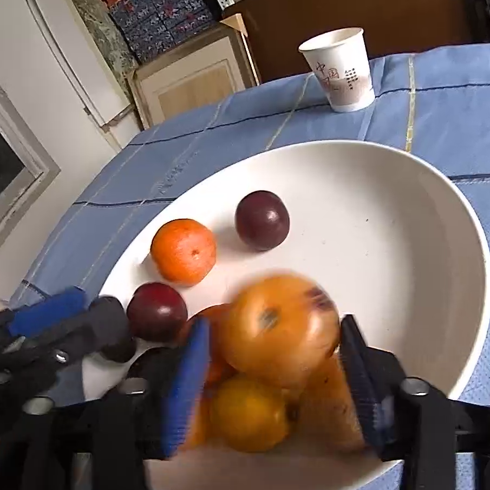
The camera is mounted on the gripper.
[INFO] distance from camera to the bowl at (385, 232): 20.2 cm
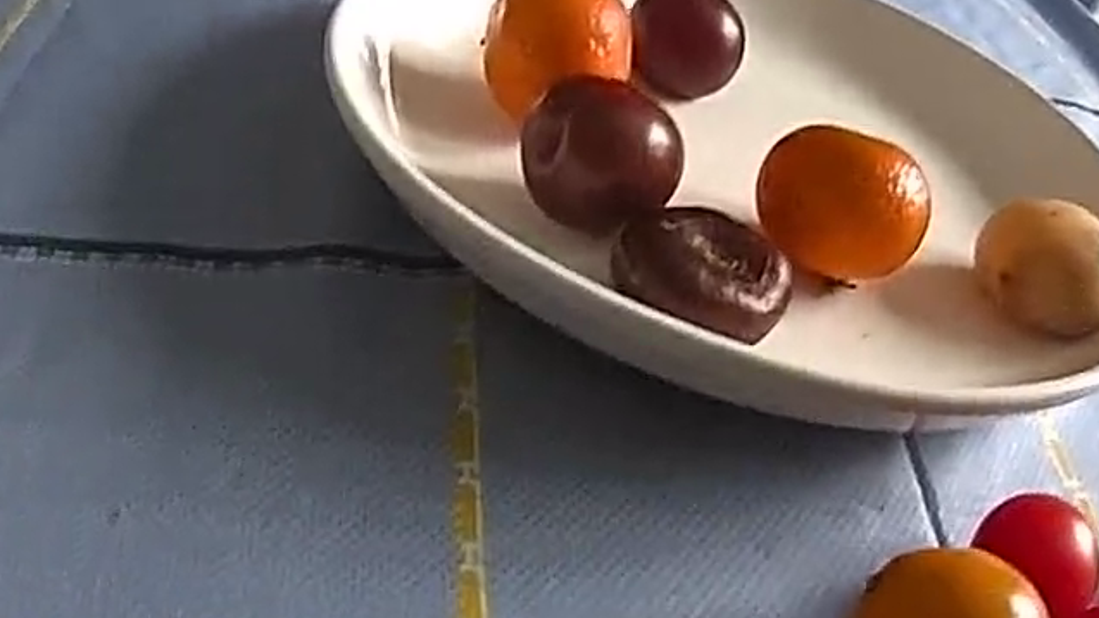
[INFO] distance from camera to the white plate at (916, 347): 26.1 cm
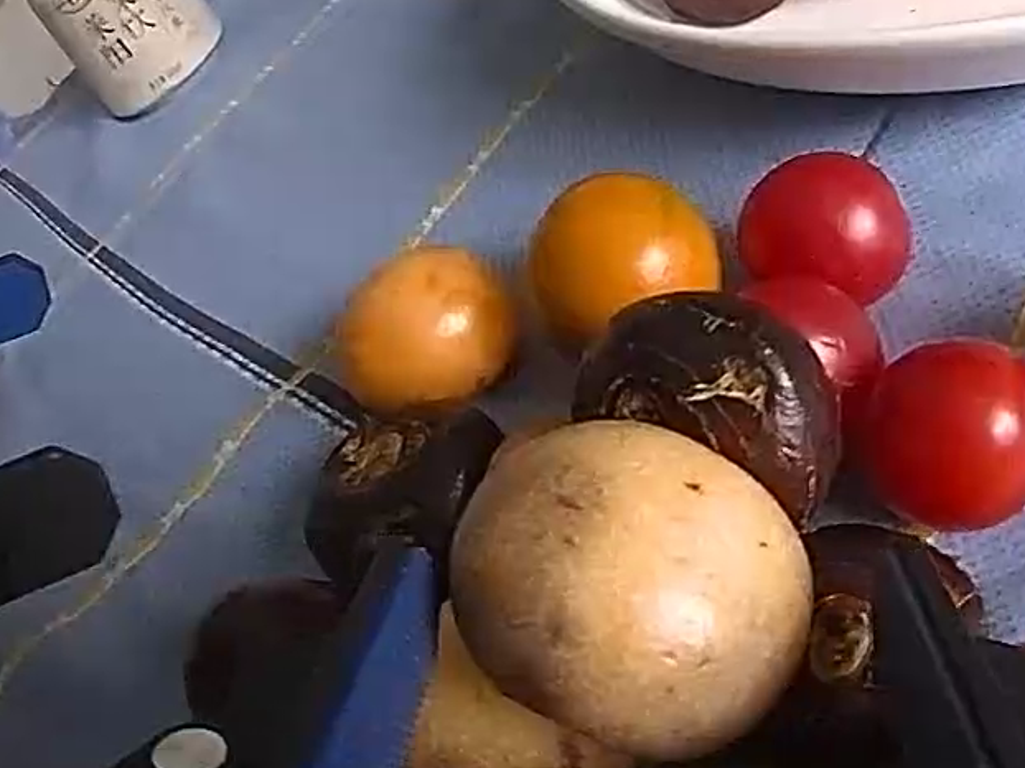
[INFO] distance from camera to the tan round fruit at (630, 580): 10.6 cm
